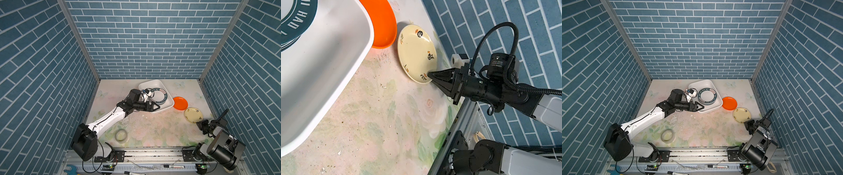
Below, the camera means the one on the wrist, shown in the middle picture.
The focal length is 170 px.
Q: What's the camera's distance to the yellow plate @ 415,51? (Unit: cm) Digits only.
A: 49
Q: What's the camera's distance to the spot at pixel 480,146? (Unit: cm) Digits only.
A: 43
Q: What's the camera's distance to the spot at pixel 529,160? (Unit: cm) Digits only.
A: 36
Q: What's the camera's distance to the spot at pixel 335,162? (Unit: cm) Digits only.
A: 27
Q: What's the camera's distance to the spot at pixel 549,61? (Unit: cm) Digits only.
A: 56
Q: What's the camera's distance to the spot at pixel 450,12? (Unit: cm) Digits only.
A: 64
